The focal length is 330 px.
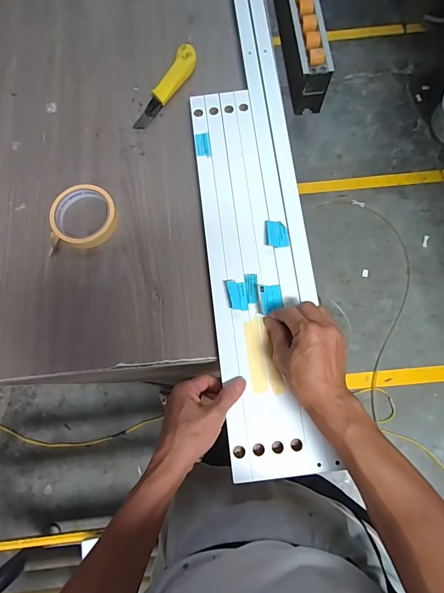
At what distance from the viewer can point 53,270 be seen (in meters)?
0.491

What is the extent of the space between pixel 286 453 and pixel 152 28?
2.365 feet

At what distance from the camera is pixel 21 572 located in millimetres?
982

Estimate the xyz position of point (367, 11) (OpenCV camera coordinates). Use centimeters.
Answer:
(76.6, -149.8, 175.3)

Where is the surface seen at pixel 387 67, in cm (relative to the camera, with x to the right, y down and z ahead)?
(81.7, -112.3, 163.9)

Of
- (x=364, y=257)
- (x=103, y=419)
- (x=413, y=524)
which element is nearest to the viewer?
(x=413, y=524)

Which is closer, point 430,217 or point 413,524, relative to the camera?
point 413,524

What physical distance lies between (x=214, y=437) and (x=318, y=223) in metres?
1.247

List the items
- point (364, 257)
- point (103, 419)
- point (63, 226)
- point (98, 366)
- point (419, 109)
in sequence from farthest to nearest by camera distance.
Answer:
point (419, 109)
point (364, 257)
point (103, 419)
point (63, 226)
point (98, 366)

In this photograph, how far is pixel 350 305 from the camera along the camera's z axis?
4.531ft

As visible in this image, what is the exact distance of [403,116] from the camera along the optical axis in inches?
61.52

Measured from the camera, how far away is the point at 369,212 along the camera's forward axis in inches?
57.65

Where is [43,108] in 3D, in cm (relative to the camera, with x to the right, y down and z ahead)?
(-30.2, -31.7, 56.3)

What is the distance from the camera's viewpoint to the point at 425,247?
4.637 ft

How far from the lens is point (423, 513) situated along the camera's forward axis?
27.8cm

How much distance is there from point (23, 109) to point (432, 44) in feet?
6.335

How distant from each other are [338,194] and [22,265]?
1.330 m

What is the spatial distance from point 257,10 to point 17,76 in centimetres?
42.8

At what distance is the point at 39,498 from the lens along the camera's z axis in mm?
1219

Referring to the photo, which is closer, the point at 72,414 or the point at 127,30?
the point at 127,30

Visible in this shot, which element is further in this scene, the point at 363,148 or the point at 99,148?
the point at 363,148

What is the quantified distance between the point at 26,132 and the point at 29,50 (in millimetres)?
164

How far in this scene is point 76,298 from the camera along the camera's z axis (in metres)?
0.471
